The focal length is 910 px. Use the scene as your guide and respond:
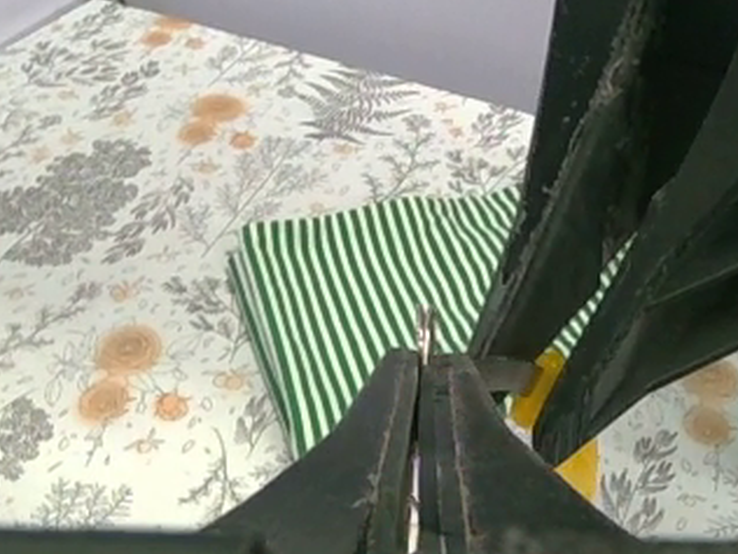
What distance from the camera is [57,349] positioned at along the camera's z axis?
564mm

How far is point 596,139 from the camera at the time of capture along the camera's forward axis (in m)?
0.176

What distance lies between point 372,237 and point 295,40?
0.365 m

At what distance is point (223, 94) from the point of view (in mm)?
790

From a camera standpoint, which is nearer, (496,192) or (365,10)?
(496,192)

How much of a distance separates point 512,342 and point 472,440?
82 millimetres

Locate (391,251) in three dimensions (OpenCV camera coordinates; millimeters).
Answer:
(16, -17, 610)

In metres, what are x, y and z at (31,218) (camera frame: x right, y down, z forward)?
(-0.237, -0.042, 0.659)

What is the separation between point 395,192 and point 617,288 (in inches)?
20.67

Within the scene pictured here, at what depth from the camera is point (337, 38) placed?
0.884m

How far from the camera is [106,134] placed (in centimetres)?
74.2

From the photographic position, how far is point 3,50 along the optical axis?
2.770 ft

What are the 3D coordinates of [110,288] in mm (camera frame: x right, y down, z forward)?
(-167, 7, 605)

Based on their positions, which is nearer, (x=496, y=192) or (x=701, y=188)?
(x=701, y=188)

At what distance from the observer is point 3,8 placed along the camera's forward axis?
2.858 feet

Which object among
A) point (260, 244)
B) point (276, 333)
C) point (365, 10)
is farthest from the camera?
point (365, 10)

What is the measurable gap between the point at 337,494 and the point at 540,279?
102 millimetres

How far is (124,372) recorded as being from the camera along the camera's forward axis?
1.803 ft

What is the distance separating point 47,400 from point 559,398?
42.7 cm

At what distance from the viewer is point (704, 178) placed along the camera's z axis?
16.1 centimetres

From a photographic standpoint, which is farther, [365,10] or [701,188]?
[365,10]

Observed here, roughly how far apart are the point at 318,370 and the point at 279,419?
1.42 inches

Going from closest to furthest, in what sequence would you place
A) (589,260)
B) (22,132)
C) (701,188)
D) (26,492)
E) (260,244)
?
(701,188), (589,260), (26,492), (260,244), (22,132)
